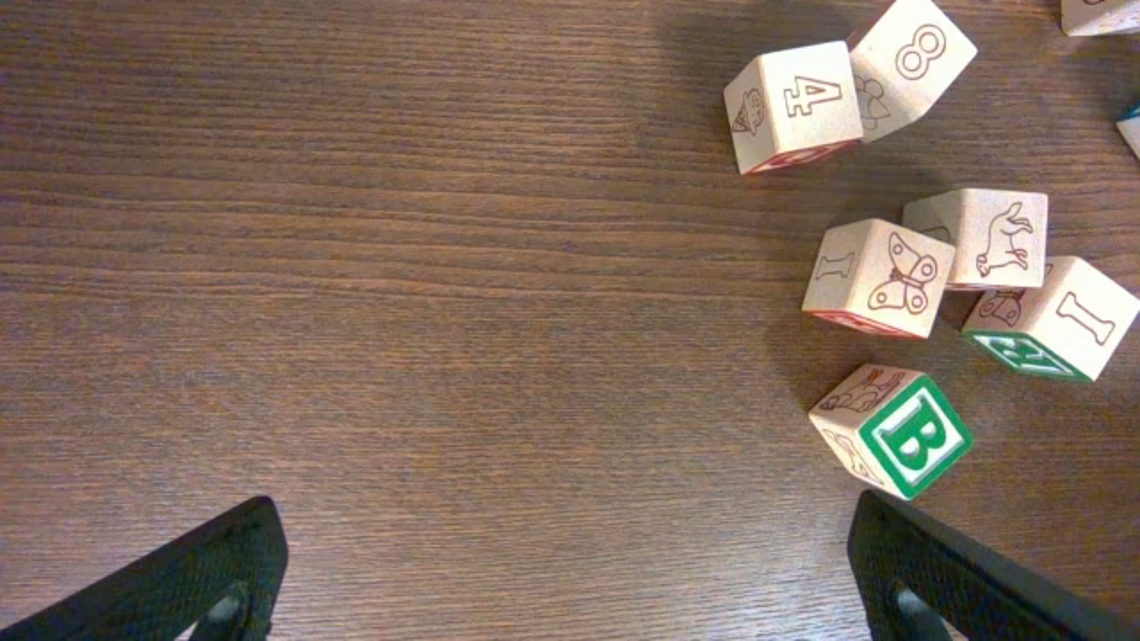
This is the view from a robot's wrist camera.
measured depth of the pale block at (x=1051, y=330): 18.4 cm.
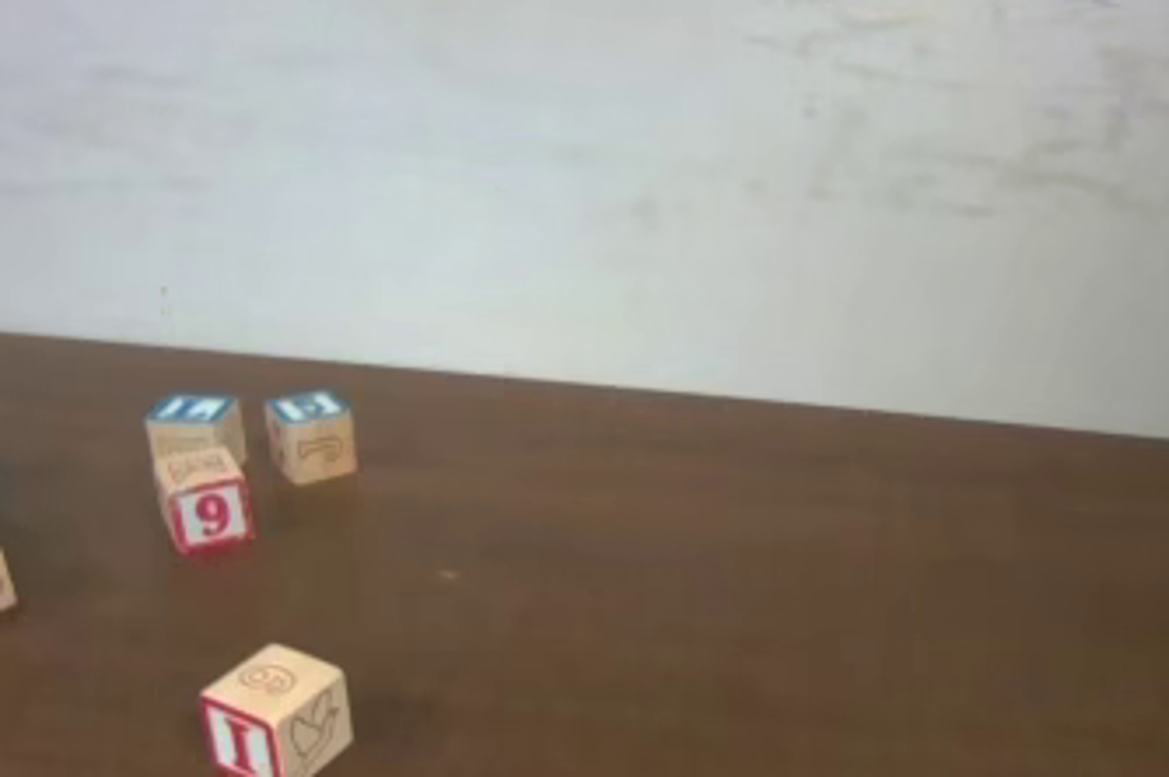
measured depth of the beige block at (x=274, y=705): 33.1 cm.
